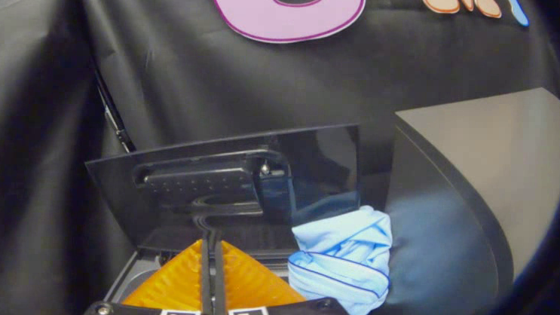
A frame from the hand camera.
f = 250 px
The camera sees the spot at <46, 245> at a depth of 24.2 cm.
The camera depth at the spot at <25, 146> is 23.0 cm.
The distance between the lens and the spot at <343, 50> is 36.6 cm.
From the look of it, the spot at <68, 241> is 28.7 cm from the camera.
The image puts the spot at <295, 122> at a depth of 44.3 cm.
